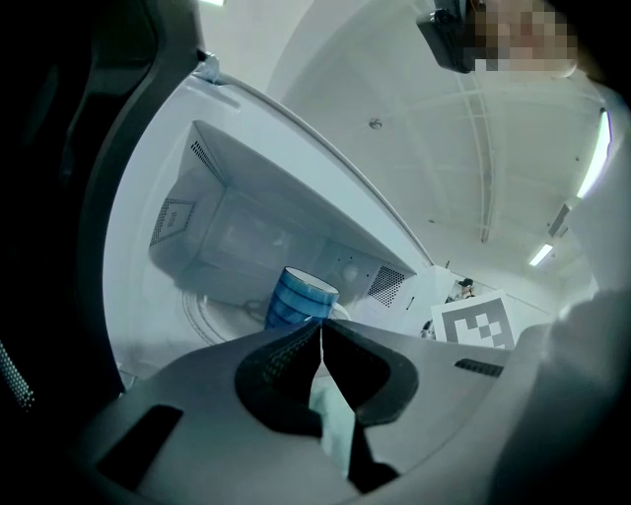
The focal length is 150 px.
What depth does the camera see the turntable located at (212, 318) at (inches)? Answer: Somewhere near 6.4 in.
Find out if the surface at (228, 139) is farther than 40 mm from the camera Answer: Yep
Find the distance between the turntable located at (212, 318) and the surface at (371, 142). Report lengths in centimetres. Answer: Around 347.5 cm, point to point.
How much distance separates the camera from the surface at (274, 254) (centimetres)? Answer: 36.5 cm.
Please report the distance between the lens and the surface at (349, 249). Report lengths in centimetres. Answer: Depth: 32.4 cm.
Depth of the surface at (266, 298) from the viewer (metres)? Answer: The surface at (266, 298) sits about 0.287 m away.
